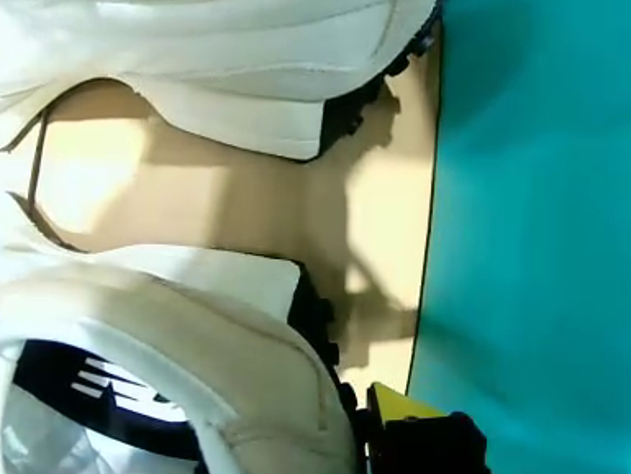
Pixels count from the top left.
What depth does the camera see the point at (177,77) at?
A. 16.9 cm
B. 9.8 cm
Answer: B
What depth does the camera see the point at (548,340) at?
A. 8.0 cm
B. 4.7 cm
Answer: A
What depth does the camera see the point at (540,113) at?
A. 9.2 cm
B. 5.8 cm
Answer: A
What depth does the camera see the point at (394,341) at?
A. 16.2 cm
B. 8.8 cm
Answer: A
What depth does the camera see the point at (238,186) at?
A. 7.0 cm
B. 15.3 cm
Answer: B
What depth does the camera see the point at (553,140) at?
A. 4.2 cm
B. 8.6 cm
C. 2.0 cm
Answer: B
